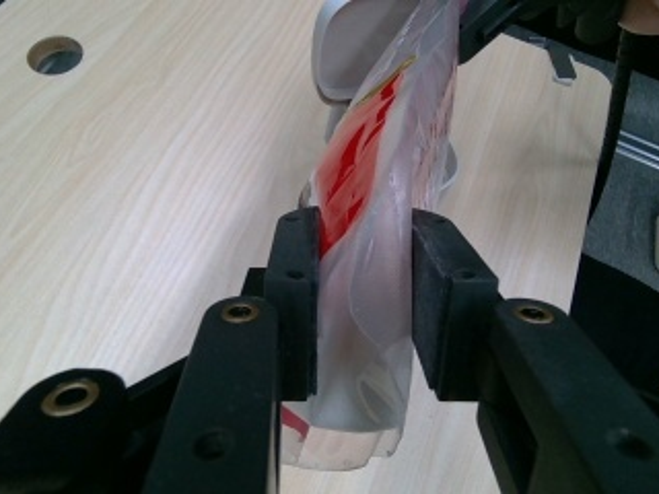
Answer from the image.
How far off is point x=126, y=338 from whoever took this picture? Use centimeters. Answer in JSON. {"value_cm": 32.3}
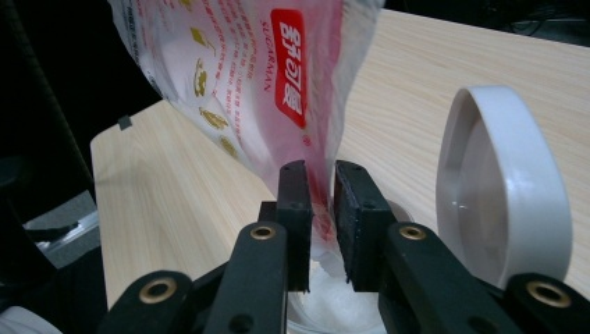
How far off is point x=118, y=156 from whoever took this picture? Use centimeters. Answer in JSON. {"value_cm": 46.9}
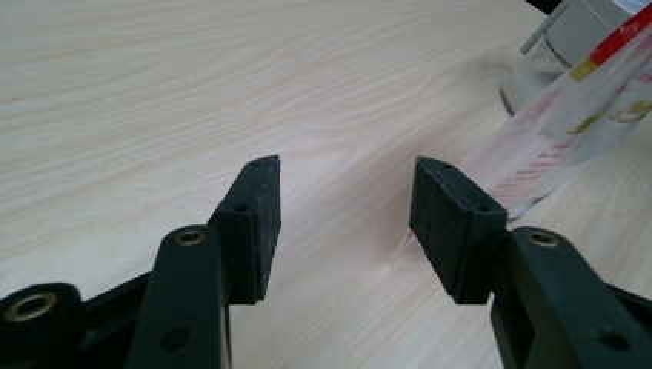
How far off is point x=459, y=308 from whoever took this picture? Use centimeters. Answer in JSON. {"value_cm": 19.9}
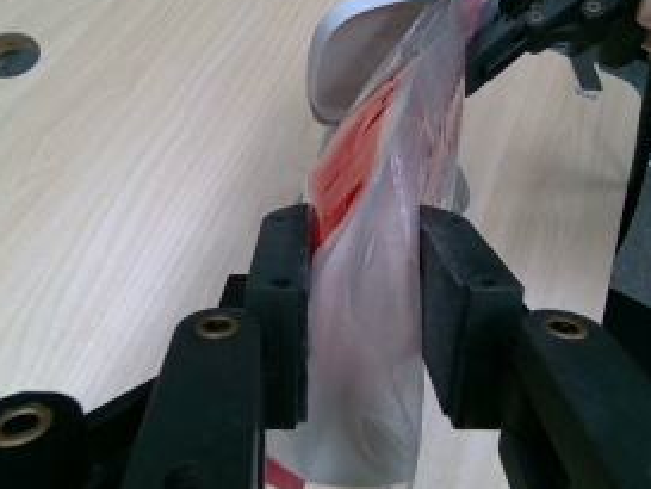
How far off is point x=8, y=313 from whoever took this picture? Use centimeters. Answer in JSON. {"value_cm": 33.5}
